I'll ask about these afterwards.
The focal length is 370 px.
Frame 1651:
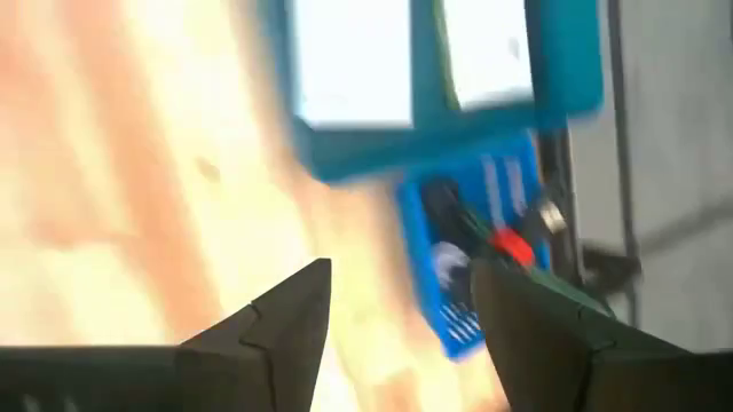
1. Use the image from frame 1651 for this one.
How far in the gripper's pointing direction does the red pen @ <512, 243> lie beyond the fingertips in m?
~0.159 m
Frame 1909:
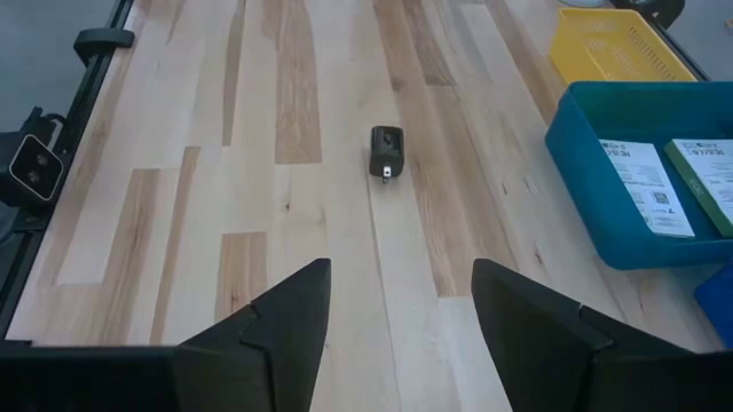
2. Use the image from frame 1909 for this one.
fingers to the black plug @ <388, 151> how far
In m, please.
~0.248 m
